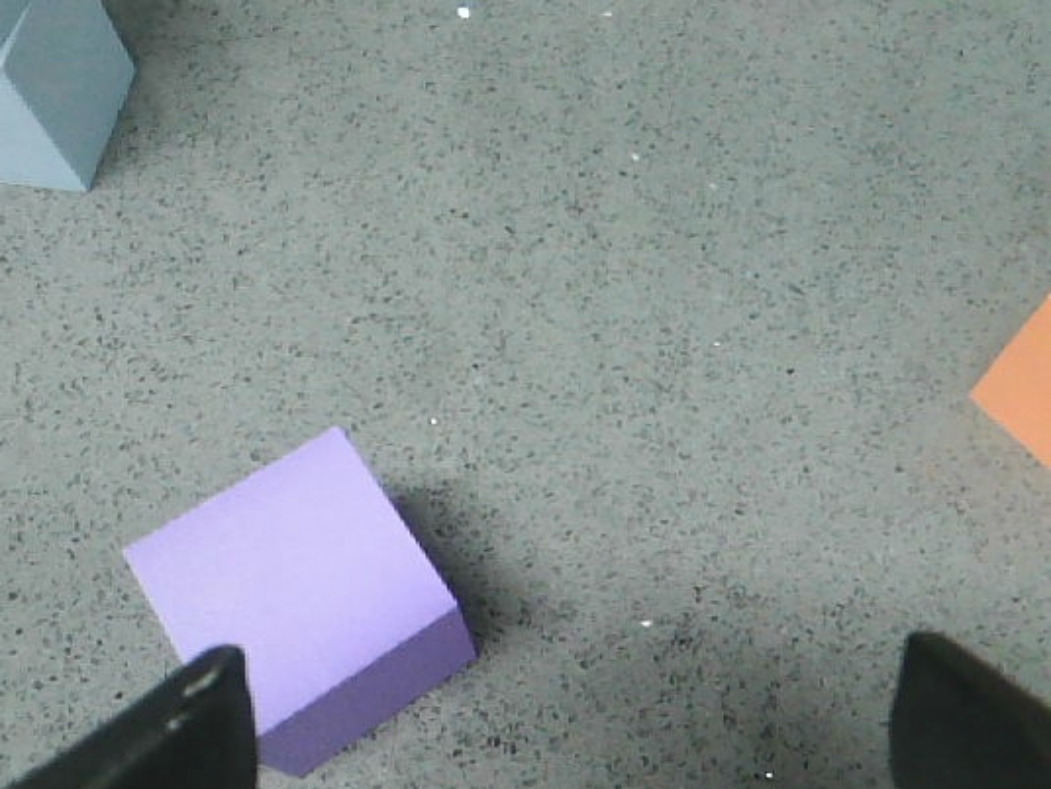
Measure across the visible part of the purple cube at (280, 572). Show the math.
True size ~ 7.9 cm
Edges: (225, 490), (382, 723)
Apparent size = sqrt((382 - 225)**2 + (723 - 490)**2) = 281 px
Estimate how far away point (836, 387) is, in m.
0.329
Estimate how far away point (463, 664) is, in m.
0.284
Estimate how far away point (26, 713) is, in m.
0.281
